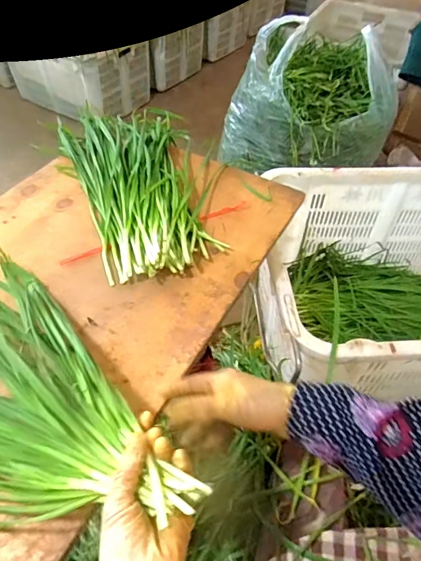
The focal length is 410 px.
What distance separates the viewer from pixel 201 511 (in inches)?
23.24

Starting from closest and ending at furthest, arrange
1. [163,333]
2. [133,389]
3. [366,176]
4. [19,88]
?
[133,389] < [163,333] < [366,176] < [19,88]

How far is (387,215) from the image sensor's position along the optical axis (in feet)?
3.265

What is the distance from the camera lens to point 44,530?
0.393m

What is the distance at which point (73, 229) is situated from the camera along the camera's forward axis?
666mm

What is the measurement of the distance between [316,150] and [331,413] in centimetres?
109.9

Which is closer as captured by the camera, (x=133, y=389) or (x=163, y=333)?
(x=133, y=389)

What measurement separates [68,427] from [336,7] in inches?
84.29

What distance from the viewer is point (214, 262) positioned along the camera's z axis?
2.053 feet

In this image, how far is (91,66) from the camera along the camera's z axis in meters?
1.762

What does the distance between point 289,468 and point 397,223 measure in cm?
70.5

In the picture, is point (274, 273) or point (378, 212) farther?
point (378, 212)

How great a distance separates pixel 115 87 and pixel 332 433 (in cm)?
200.3

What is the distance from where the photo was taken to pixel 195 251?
2.044 ft

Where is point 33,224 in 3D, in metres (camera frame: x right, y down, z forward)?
(-0.293, -0.092, 0.679)

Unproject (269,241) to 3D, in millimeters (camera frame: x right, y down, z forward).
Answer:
(96, -63, 662)

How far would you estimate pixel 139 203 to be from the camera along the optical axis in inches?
25.40

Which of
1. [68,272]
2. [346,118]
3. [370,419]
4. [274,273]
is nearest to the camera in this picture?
[370,419]

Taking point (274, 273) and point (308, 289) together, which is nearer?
point (274, 273)

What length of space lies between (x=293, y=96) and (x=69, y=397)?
1.146 meters

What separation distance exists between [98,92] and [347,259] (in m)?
1.421

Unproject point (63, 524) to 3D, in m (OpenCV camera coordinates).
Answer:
(-0.142, 0.235, 0.396)

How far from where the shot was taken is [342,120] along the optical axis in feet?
4.156
